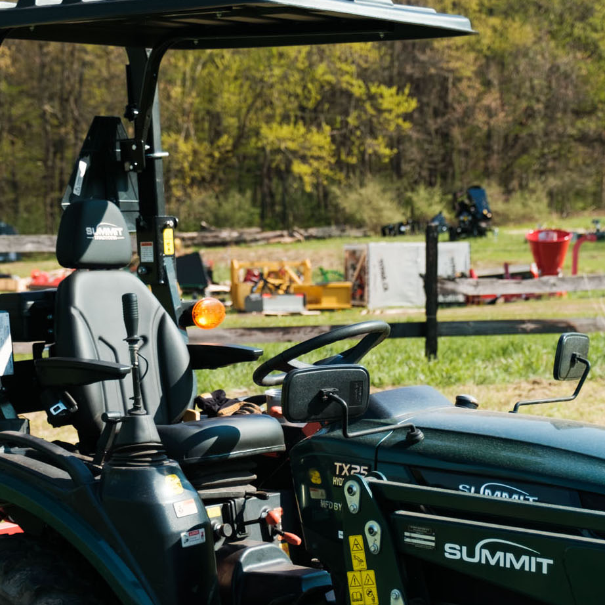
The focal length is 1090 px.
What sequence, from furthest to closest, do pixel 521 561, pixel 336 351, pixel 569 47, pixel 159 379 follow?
pixel 569 47, pixel 336 351, pixel 159 379, pixel 521 561

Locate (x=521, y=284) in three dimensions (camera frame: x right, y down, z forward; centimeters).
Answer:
(271, -22, 1363)

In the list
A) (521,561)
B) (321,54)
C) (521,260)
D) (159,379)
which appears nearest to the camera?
(521,561)

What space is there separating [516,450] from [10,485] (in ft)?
4.65

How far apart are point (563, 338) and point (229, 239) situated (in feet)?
102

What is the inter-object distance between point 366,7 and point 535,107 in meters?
41.9

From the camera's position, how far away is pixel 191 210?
36.1m

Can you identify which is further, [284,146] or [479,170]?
[479,170]

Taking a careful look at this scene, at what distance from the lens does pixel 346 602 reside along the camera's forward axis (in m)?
2.70

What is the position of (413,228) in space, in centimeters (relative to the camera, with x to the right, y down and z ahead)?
(379, -254, 3744)

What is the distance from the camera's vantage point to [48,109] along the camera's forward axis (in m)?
36.8

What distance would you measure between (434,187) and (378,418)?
128 feet

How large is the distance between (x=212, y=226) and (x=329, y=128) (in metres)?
5.60

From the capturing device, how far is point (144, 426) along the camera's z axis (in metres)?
2.96

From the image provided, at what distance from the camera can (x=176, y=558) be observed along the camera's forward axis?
284cm

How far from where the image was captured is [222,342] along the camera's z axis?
1045cm

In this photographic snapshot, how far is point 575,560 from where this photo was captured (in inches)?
92.4

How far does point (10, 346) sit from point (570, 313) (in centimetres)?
1438

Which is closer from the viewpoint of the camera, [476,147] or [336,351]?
[336,351]

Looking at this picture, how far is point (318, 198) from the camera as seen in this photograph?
140 ft

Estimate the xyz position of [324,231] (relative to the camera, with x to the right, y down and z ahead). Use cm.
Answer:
(72, -235, 3613)

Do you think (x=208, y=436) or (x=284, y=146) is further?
(x=284, y=146)

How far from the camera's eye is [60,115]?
38.0m
